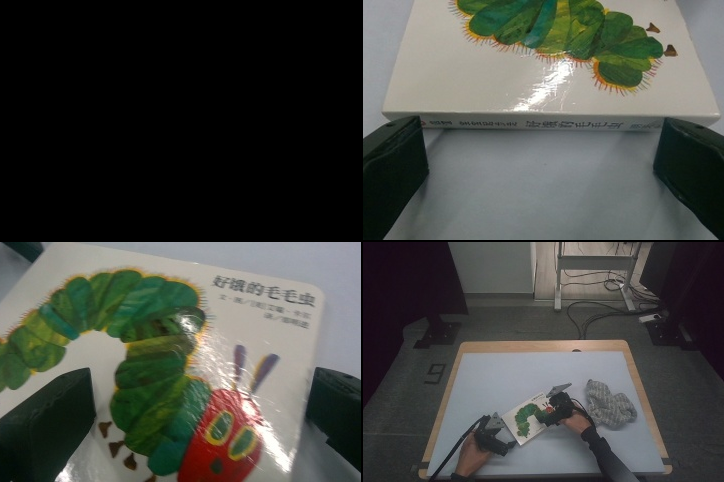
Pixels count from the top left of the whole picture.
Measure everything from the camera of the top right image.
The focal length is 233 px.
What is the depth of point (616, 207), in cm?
9.1
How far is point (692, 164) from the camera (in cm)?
6.6
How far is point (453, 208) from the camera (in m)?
0.09
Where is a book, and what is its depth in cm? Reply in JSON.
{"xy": [550, 69], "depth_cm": 9.6}
